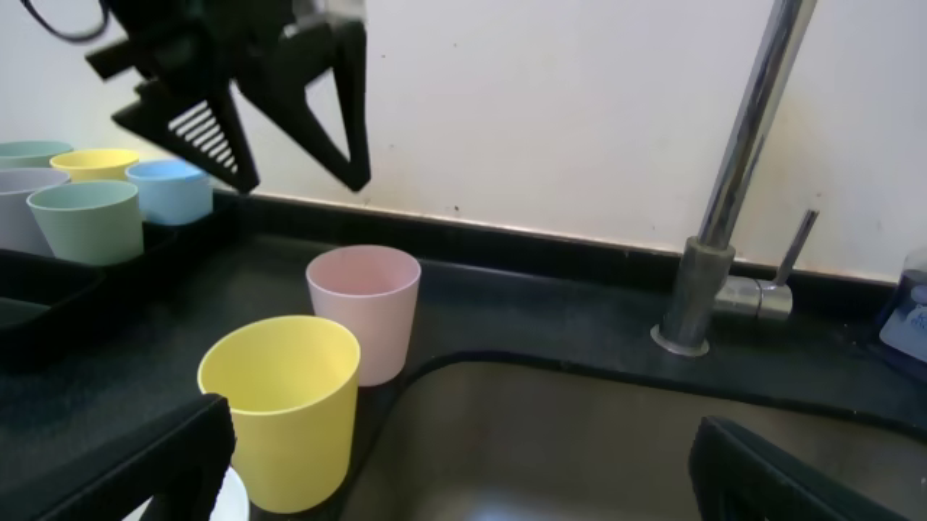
Prompt: For the tap at column 739, row 174, what's the left/right correction for the gripper?
Response: Right 20.4 cm.

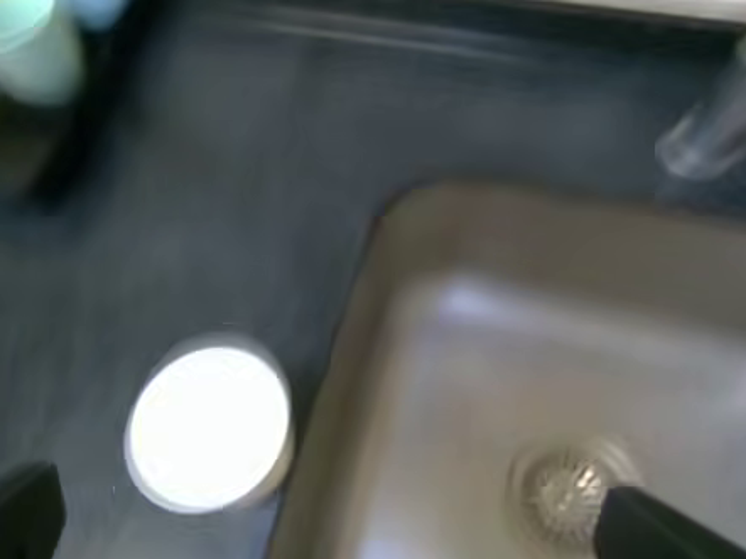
Prompt: For the drain, what's the left/right correction for the gripper?
Response: Right 13.1 cm.

